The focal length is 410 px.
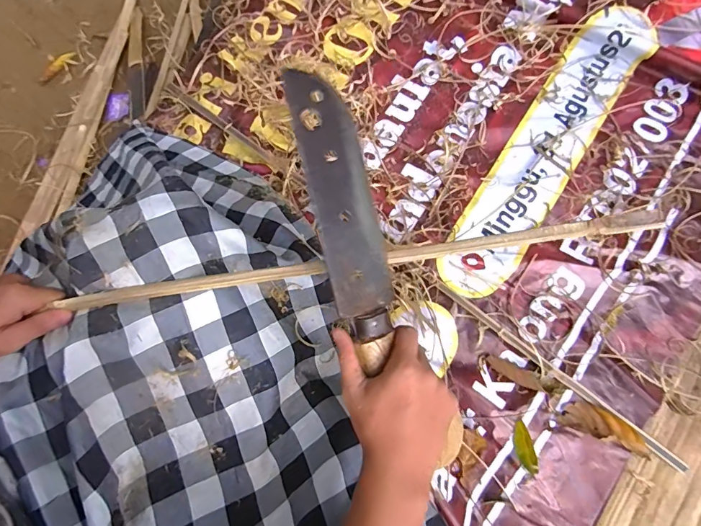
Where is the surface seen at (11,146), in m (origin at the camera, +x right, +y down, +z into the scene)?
(-0.961, -0.329, 1.153)

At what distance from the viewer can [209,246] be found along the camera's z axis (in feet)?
1.380

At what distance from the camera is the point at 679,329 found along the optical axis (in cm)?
54.2

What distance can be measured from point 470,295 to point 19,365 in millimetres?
512

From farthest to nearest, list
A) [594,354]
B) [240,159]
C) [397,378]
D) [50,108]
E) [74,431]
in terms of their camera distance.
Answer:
[50,108] > [240,159] > [594,354] > [74,431] > [397,378]

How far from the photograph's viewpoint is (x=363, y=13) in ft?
2.128

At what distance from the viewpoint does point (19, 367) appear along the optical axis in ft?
1.274

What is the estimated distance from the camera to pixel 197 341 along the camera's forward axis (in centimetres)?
39.7

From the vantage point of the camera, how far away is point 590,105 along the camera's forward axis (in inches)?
23.93

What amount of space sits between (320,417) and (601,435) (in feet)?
1.144

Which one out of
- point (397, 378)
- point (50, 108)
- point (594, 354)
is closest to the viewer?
point (397, 378)

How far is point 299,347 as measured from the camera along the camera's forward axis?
1.503ft

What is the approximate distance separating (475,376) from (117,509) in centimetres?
41.7

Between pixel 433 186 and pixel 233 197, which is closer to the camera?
pixel 233 197

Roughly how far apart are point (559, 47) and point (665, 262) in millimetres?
352

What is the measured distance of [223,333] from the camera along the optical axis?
0.406 meters

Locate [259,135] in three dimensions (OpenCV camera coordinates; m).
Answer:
(-0.138, -0.192, 0.612)

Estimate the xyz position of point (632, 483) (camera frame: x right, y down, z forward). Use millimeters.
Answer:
(353, 276, 510)

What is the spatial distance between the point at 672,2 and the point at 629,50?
135 millimetres

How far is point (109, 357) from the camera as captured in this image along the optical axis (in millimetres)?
382

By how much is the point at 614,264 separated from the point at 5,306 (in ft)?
2.300

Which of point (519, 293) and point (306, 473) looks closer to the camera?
point (306, 473)

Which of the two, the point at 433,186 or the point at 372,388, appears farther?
the point at 433,186
